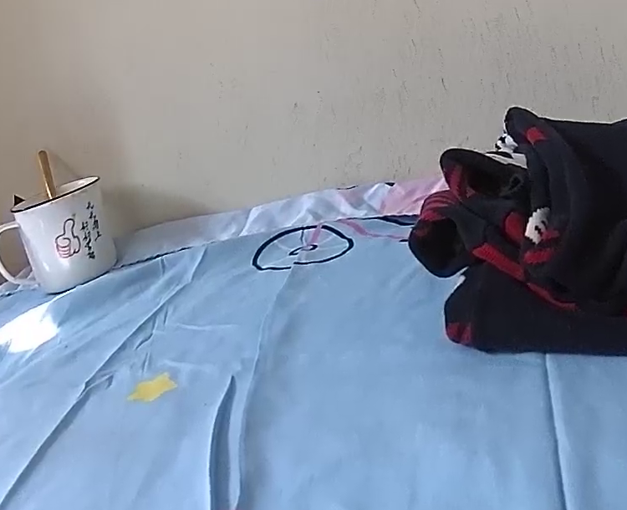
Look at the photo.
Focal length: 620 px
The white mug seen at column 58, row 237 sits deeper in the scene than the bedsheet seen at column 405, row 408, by 27 cm.
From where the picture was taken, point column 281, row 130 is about 55 cm away.
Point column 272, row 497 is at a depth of 22 cm.
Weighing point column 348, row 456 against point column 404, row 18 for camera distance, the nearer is point column 348, row 456.
